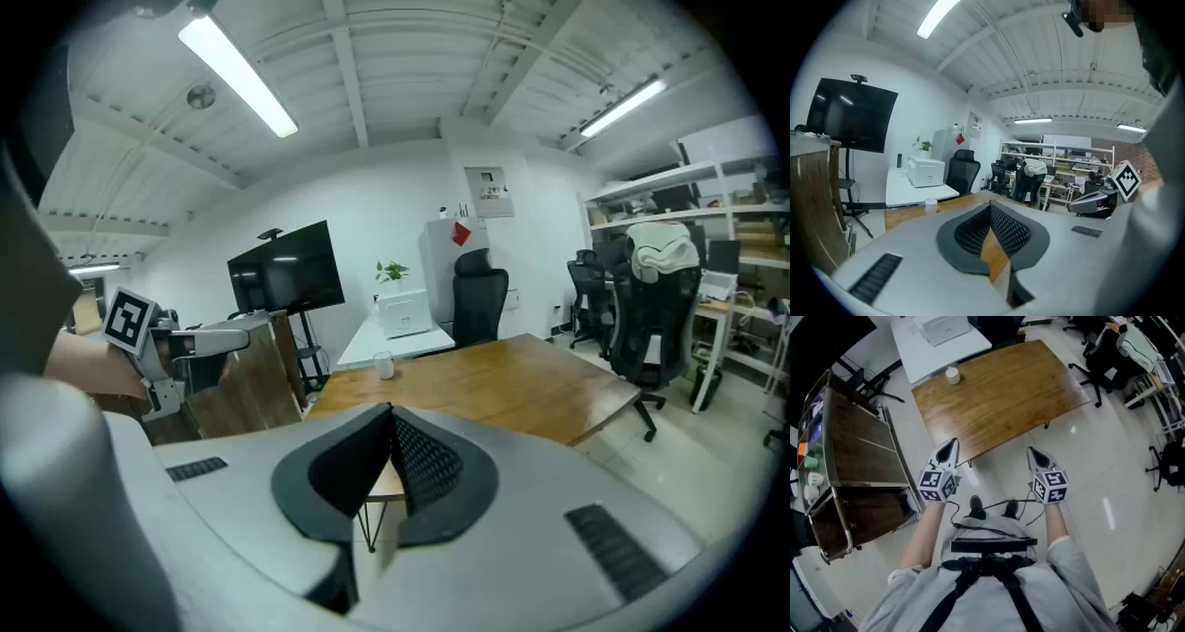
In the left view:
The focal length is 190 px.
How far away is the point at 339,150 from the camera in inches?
68.09

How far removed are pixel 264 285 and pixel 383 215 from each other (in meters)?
1.416

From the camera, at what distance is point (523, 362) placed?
2.010 feet

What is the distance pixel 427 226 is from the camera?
1.387 metres

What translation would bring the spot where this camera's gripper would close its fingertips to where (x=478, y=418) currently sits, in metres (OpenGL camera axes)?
(0.240, -0.222, -0.322)

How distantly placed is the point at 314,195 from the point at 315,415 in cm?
220.7

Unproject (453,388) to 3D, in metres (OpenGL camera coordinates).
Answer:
(0.210, -0.250, -0.575)

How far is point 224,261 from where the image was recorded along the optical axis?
1.955 metres

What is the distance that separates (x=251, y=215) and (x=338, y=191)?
3.861 feet

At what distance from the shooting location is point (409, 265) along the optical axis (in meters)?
1.977

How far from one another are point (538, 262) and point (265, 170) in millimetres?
3552

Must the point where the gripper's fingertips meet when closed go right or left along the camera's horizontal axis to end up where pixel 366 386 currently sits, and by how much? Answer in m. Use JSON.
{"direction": "left", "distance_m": 0.088}

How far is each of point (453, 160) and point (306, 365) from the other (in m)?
2.935

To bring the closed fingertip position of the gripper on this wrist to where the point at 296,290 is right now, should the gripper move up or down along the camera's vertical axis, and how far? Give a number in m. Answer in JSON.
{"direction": "up", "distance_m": 0.257}

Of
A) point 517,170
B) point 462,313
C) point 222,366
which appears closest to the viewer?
point 222,366

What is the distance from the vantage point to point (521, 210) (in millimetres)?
1664

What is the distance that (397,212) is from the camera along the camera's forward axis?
187.5 cm

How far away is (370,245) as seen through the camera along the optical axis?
194.7cm

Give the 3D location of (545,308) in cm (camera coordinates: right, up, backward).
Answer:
(194.7, 6.0, -195.0)

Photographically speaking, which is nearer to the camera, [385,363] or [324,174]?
[385,363]

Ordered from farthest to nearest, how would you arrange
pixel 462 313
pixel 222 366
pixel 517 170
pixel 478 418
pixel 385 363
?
pixel 517 170, pixel 462 313, pixel 385 363, pixel 478 418, pixel 222 366

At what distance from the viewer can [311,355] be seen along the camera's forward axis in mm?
1569

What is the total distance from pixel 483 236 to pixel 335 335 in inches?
71.72

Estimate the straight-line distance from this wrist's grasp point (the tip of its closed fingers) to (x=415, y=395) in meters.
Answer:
0.539

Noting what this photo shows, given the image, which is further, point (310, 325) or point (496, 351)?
point (310, 325)

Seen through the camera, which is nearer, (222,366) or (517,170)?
(222,366)

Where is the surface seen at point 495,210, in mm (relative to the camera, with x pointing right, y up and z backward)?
(1106, 1086, -1656)
